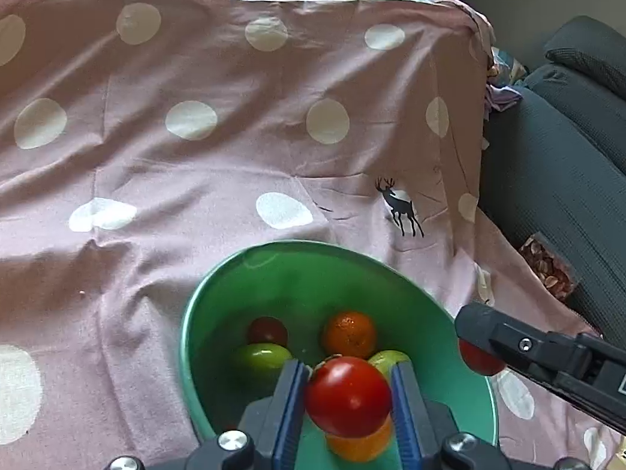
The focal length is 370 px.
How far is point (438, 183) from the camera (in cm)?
56.8
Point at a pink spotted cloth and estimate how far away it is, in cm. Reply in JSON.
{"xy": [76, 146], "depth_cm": 28.5}
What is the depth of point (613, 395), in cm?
7.7
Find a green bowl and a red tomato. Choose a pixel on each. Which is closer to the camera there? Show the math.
Green bowl: at (292, 281), depth ≈ 27.9 cm
Red tomato: at (346, 395), depth ≈ 11.4 cm
Depths: 11.4 < 27.9
Closer: red tomato
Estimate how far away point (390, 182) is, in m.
0.54
